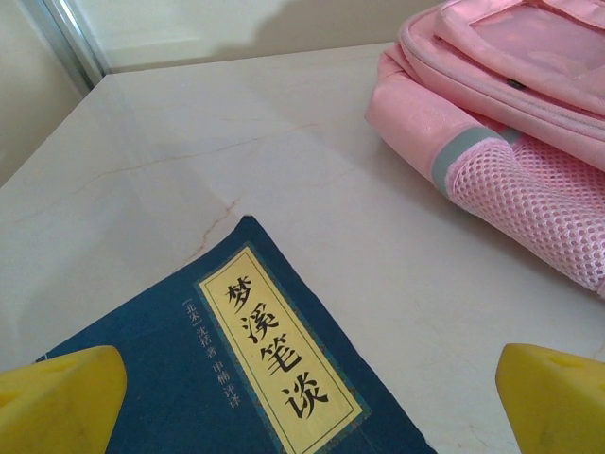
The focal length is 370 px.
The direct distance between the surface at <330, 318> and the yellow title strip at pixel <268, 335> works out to 2.7 cm.
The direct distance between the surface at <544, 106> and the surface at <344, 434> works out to 17.1 cm.
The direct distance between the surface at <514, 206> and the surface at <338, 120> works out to 16.2 cm.
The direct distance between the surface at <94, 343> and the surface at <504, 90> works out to 23.9 cm.
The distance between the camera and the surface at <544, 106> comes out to 17.6 cm.
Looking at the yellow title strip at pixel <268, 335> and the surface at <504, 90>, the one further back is the surface at <504, 90>.
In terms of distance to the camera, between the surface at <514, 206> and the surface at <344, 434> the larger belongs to the surface at <514, 206>.
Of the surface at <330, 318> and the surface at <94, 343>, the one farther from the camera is the surface at <94, 343>.
